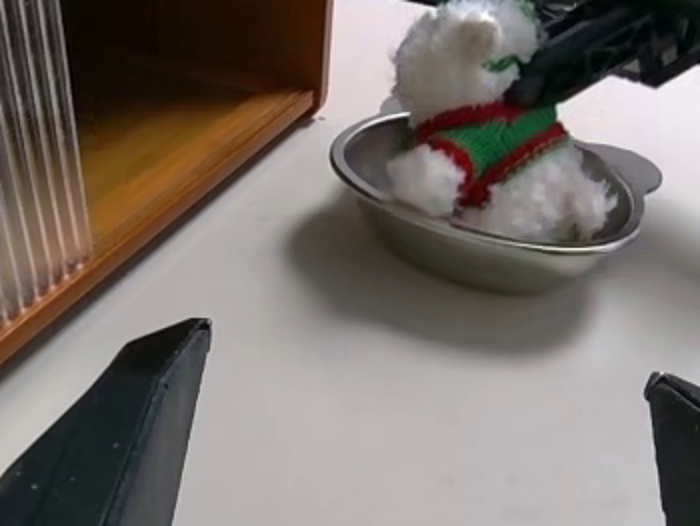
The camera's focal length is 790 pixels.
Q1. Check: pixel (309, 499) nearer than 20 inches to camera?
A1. Yes

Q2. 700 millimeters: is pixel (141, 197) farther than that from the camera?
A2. No

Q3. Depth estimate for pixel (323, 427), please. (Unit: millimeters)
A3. It's 284 millimeters away.

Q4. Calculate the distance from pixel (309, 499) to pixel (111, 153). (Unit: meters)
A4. approx 0.215 meters

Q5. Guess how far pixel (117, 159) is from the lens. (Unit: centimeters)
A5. Roughly 38.8 centimeters from the viewpoint.

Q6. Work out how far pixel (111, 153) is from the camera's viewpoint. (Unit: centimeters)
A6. Around 39.1 centimeters.

